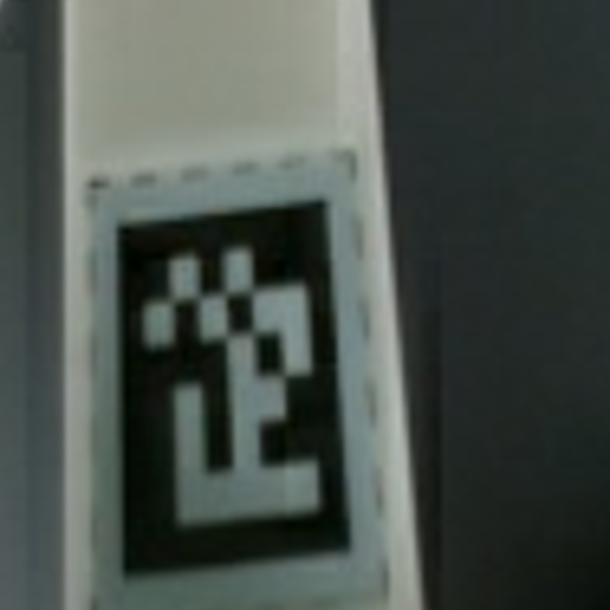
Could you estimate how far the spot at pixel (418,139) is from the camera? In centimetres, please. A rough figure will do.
31 centimeters
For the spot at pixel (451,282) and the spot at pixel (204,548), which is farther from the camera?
the spot at pixel (451,282)
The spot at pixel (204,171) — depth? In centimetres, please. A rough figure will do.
9 centimeters
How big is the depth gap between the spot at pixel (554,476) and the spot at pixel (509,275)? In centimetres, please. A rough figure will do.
5 centimeters
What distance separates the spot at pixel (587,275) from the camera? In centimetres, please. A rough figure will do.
35 centimeters
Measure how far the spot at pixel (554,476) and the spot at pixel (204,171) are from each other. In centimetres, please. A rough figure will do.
33 centimeters
